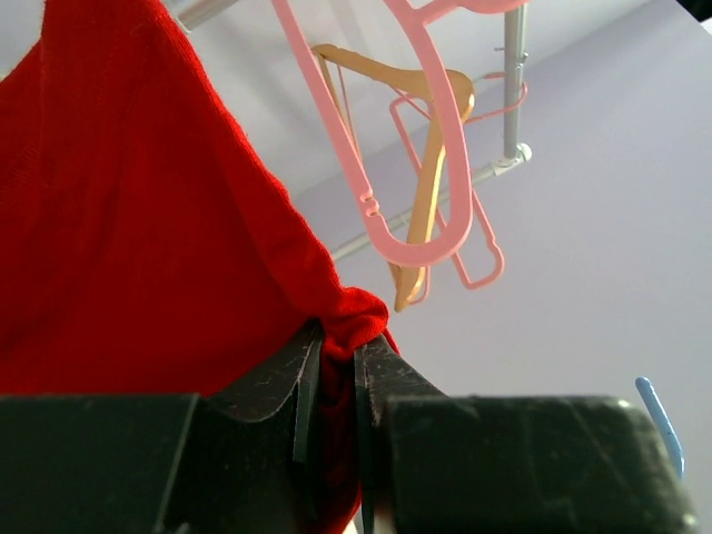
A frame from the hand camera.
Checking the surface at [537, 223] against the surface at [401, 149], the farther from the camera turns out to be the surface at [401, 149].
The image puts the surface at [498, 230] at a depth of eighty-one centimetres.
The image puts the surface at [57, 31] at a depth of fourteen centimetres.
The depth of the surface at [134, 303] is fifteen centimetres.
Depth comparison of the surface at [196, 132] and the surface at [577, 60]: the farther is the surface at [577, 60].
